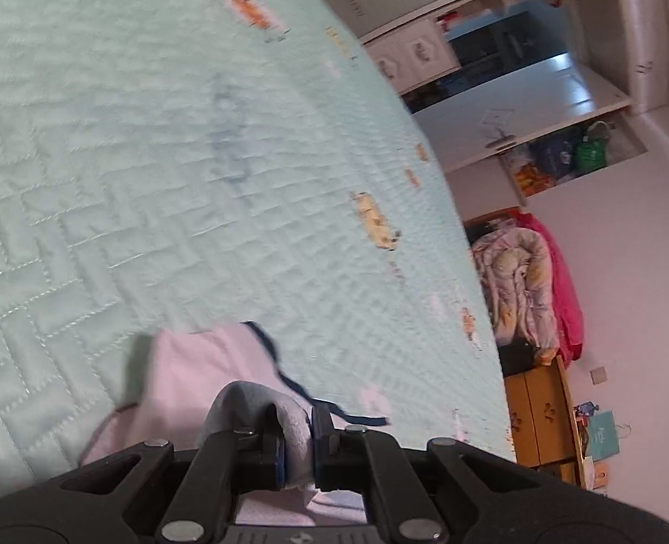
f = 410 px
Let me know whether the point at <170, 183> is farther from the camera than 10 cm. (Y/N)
Y
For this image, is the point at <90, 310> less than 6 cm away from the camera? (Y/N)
N
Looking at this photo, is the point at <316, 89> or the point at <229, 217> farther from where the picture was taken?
the point at <316, 89>
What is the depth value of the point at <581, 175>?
234.5 cm
